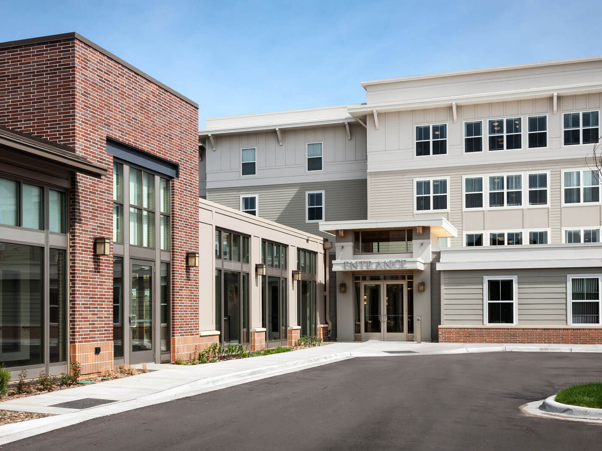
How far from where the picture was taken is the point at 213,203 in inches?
885

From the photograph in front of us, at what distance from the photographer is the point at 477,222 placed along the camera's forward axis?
35.9 meters

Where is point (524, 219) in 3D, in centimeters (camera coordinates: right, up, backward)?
(1036, 29, -3536)

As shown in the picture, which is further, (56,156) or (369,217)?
(369,217)

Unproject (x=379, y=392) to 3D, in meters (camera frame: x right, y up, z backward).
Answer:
(1.54, -3.32, -14.69)

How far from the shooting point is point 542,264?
30.9 m

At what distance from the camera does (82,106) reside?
15.7 metres

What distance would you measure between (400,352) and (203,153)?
19253 mm

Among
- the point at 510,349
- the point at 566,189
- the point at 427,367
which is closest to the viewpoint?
the point at 427,367

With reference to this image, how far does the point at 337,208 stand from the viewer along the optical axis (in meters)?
39.3

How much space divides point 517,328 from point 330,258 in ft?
31.1

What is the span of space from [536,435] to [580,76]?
1146 inches

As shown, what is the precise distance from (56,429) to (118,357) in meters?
7.20

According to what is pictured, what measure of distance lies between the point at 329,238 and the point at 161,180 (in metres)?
18.9

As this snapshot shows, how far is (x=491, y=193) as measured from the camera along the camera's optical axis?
1414 inches

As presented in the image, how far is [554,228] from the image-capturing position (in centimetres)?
3494

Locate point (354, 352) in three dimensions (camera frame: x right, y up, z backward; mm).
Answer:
(1905, -4588, -26607)

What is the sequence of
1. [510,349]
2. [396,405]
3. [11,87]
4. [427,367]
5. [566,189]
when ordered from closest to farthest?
1. [396,405]
2. [11,87]
3. [427,367]
4. [510,349]
5. [566,189]

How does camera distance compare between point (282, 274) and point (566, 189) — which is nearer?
point (282, 274)

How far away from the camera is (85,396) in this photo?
503 inches

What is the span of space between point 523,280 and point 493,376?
45.4ft

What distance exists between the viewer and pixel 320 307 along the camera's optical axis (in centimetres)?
3421
